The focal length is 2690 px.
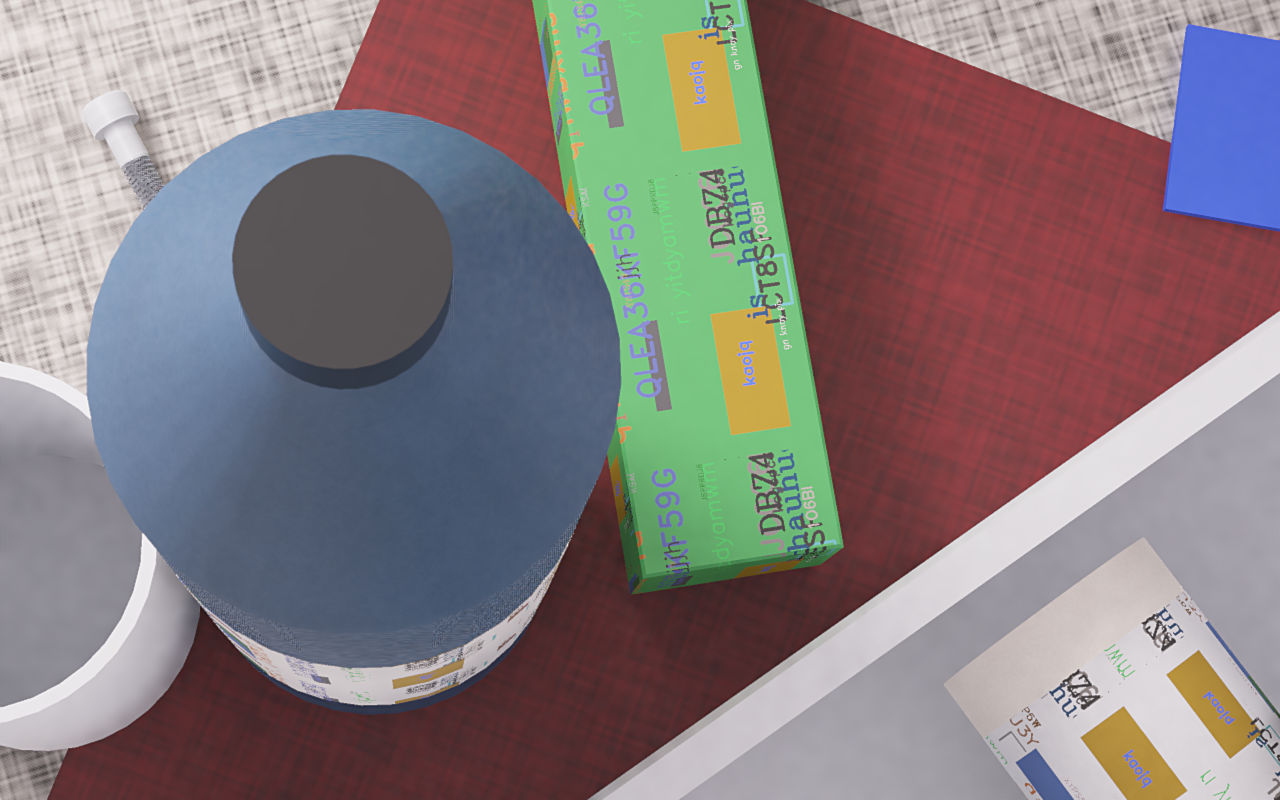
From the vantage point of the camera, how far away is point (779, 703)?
55.3 centimetres

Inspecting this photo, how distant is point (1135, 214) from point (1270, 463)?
0.07 meters

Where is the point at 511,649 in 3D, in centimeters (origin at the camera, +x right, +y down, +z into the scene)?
(-3.2, 6.2, 66.5)

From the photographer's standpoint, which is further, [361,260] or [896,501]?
[896,501]

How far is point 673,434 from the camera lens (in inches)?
25.28

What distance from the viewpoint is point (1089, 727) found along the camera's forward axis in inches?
22.88

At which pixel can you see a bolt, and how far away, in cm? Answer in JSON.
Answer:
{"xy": [124, 141], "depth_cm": 67.4}

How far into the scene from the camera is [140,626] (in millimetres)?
560

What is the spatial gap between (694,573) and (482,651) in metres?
0.10

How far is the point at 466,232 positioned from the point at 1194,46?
0.35 metres

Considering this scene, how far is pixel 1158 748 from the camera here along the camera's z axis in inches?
22.74

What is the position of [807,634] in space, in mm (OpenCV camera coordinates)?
(42, 59, 677)

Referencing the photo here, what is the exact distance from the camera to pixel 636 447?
64.1cm

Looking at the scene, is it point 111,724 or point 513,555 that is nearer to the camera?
point 513,555

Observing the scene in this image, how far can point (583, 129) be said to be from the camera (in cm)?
65.3

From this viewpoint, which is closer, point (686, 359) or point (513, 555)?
point (513, 555)

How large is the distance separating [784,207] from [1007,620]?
0.12 m

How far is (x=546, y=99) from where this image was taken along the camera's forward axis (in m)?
0.69
